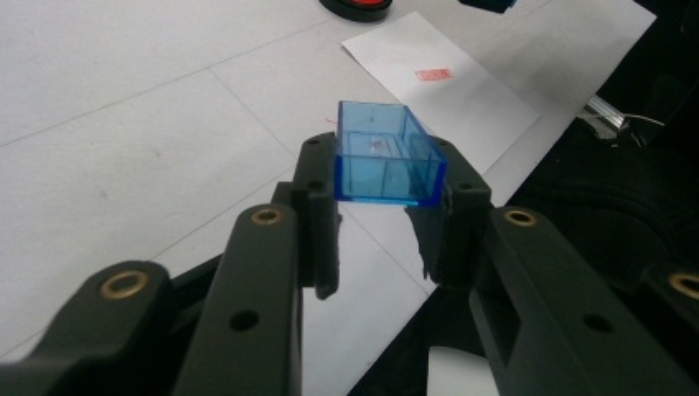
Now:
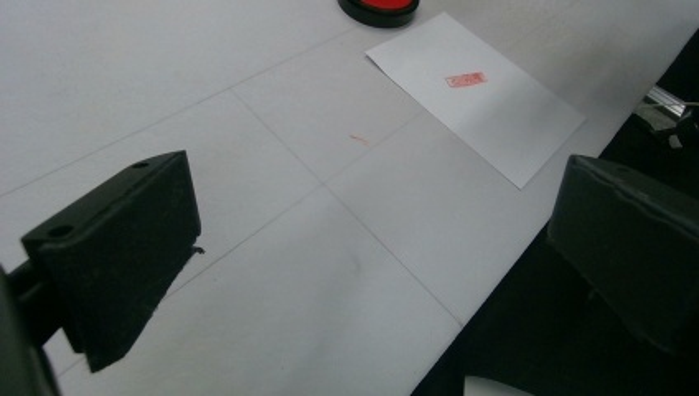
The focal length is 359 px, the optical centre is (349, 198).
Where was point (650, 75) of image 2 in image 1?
[594, 82]
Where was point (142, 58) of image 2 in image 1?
[117, 32]
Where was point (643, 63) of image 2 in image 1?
[588, 71]
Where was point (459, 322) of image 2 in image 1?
[425, 291]
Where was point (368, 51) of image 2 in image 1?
[344, 42]
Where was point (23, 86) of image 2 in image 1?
out of view
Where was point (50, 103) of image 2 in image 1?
[17, 68]
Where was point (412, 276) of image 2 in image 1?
[383, 249]
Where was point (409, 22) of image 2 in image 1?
[383, 18]
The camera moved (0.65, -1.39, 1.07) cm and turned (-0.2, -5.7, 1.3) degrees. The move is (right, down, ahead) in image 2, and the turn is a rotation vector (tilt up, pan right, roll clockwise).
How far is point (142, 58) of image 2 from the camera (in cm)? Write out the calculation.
Same point in image 1: (117, 32)
Lens distortion: small
Without the rotation = (117, 32) rotated by (0.2, 5.7, -1.3) degrees = (161, 45)
Parallax in x = 161 - 142 = 19 px
Pixels from centre = 161 - 349 = -188 px
Depth = (focal length * move right - pixels from centre * move ahead) / parallax = (359 * 0.65 - (-188) * 1.07) / 19 = (233.35 - (-201.16)) / 19 = 434.51 / 19 = 22.9 cm
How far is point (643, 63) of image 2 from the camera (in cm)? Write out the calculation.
Same point in image 1: (588, 71)
Lens distortion: small
Without the rotation = (588, 71) rotated by (0.2, 5.7, -1.3) degrees = (640, 54)
Parallax in y = 54 - 63 = -9 px, too small to triangulate
Depth by eye ≈ 33.6 cm
